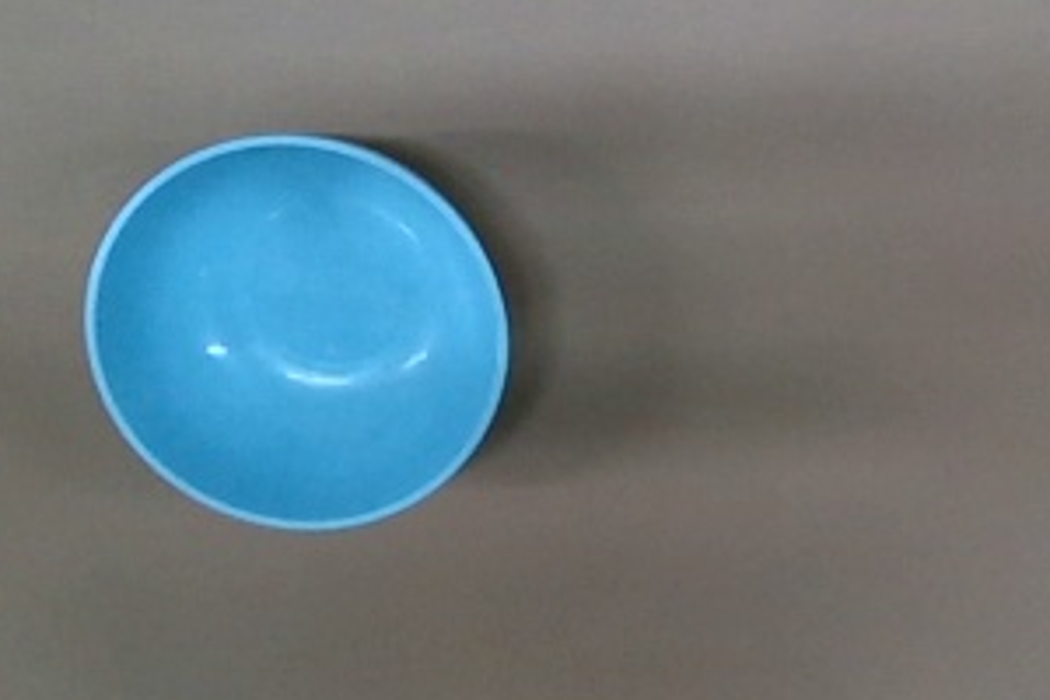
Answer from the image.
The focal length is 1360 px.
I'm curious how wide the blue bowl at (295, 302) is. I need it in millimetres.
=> 132 mm
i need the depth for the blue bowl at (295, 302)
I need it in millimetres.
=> 472 mm
